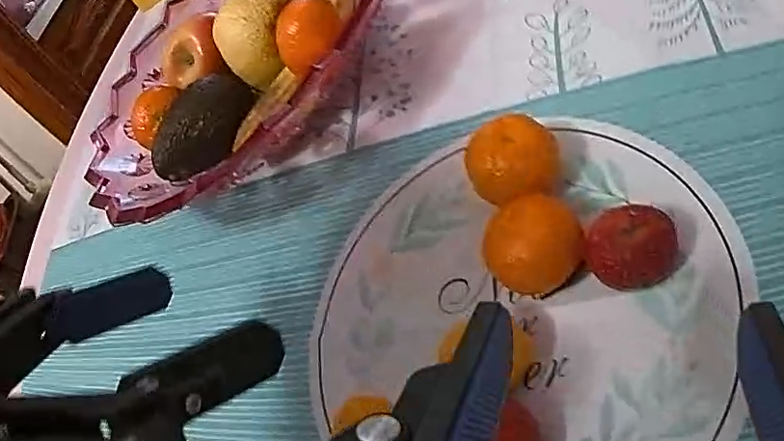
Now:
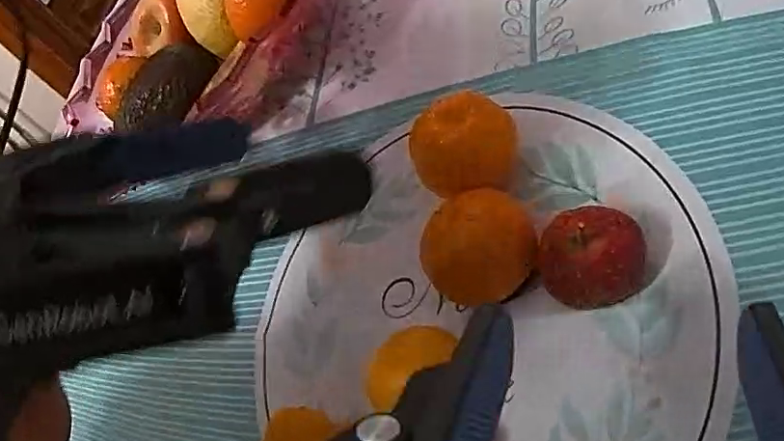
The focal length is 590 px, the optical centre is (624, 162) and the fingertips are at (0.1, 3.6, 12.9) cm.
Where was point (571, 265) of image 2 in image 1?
[616, 253]
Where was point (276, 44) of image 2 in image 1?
[329, 74]
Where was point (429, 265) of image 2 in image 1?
[490, 261]
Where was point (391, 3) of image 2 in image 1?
[419, 40]
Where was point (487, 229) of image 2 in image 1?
[539, 228]
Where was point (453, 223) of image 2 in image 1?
[511, 224]
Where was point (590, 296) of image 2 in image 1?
[633, 279]
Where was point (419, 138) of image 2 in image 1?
[474, 154]
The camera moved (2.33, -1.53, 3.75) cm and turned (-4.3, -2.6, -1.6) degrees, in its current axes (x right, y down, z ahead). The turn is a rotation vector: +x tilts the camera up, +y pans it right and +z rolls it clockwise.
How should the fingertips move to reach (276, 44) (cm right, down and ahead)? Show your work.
Same point in image 1: (329, 74)
Lens distortion: too large to triangulate
Depth by eye ≈ 22.3 cm
Right of the camera ≈ -15.3 cm
Down from the camera ≈ -5.1 cm
From the fingertips = (right, down, depth) - fingertips = (-15.3, -5.1, 22.3) - (0.1, 3.6, 12.9) = (-15.4, -8.7, 9.4) cm
Between the fingers? no
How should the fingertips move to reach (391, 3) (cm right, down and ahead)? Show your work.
Same point in image 1: (419, 40)
Lens distortion: too large to triangulate
Depth by eye ≈ 30.6 cm
Right of the camera ≈ -13.2 cm
Down from the camera ≈ -8.9 cm
From the fingertips = (right, down, depth) - fingertips = (-13.2, -8.9, 30.6) - (0.1, 3.6, 12.9) = (-13.3, -12.5, 17.7) cm
Between the fingers? no
